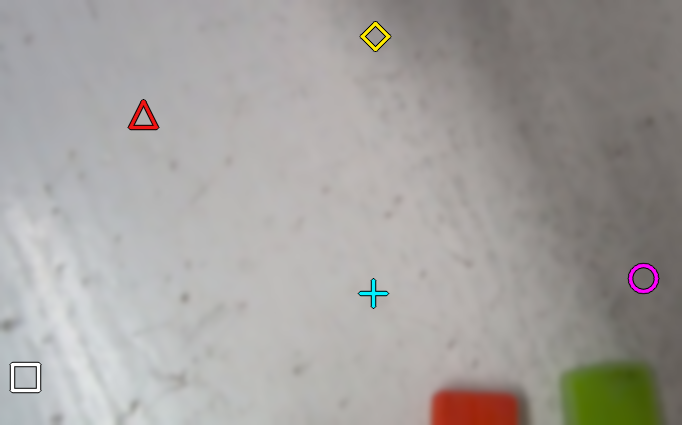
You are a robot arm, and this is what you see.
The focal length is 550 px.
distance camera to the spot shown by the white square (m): 0.12
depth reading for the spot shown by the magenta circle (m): 0.11
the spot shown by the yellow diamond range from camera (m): 0.13
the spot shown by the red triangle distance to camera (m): 0.13
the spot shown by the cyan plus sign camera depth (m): 0.12
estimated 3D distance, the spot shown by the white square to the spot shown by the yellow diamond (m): 0.09
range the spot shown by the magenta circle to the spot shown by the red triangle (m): 0.11
